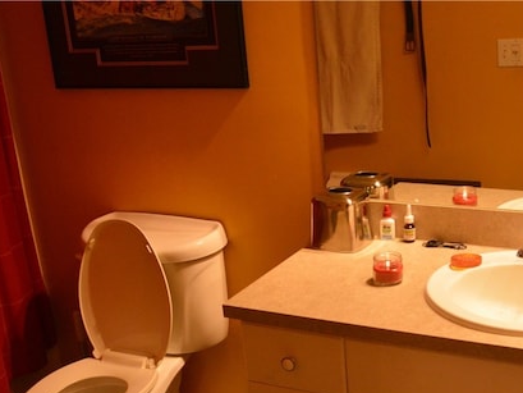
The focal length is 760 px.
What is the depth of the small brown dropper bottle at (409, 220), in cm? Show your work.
Endpoints: (409, 204), (409, 242)
Actual span ≈ 10.1 cm
Apparent span = 242 - 204 = 38 px
Depth = focal length * actual span / apparent span = 760 * 10.1 / 38 = 202.0 cm
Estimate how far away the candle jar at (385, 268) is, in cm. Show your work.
Endpoints: (387, 250), (387, 286)
Actual span ≈ 8.3 cm
Apparent span = 286 - 250 = 36 px
Depth = focal length * actual span / apparent span = 760 * 8.3 / 36 = 175.2 cm
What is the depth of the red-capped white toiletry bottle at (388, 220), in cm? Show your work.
Endpoints: (387, 204), (387, 240)
Actual span ≈ 9.6 cm
Apparent span = 240 - 204 = 36 px
Depth = focal length * actual span / apparent span = 760 * 9.6 / 36 = 202.7 cm
